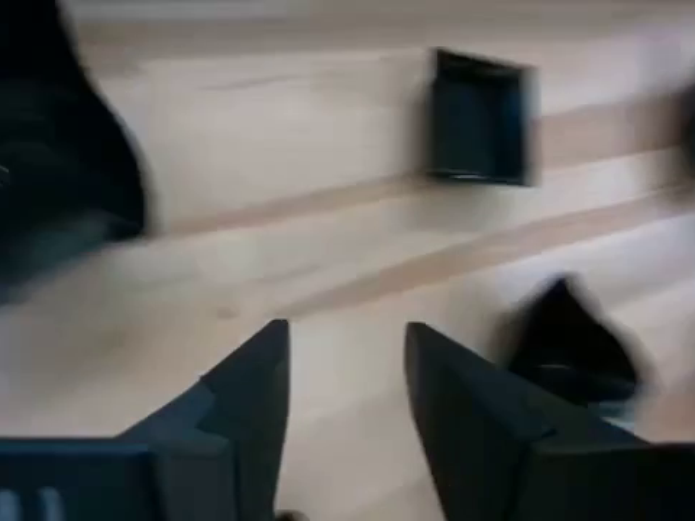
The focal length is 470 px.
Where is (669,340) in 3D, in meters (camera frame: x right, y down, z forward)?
(0.188, 0.047, 0.286)

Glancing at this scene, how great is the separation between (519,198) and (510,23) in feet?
0.297

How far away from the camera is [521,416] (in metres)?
0.066

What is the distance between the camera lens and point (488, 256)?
23.7cm

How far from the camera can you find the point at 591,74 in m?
0.268

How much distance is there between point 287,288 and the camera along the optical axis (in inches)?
7.69

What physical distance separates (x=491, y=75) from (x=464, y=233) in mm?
76

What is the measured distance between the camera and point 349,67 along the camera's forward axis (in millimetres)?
210

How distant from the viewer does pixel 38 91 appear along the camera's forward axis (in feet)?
0.436

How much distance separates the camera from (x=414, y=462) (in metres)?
0.216

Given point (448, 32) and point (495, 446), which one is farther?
point (448, 32)

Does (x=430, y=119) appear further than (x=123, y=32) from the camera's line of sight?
Yes

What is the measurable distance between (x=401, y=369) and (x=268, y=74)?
0.142 m

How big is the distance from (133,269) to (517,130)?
183mm

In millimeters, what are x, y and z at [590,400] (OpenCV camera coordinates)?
(114, 66, 228)

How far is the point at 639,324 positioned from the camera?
0.908ft

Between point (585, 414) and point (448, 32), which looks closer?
point (585, 414)

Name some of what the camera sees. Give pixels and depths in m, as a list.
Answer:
- square plate [479,116]: 0.228 m
